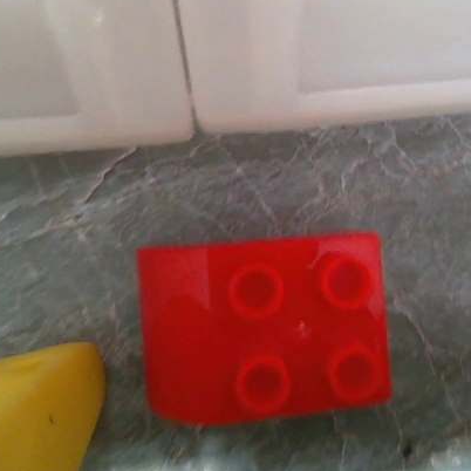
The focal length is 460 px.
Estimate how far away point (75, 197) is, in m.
0.097
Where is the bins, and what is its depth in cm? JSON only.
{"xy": [418, 19], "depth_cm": 6.5}
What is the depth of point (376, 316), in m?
0.086
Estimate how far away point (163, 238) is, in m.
0.099
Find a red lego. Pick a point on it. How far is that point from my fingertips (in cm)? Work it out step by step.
Where the fingertips would meet: pixel (302, 366), depth ≈ 9.4 cm
Red lego: pixel (261, 325), depth ≈ 8.2 cm
Forward = object depth - fingertip depth = 8.2 - 9.4 = -1.2 cm
Right of the fingertips ≈ -0.7 cm
Down from the fingertips ≈ -1.2 cm
Distance = √(forward² + right² + down²) = √((-1.2)² + (-0.7)² + (-1.2)²) = 1.8 cm
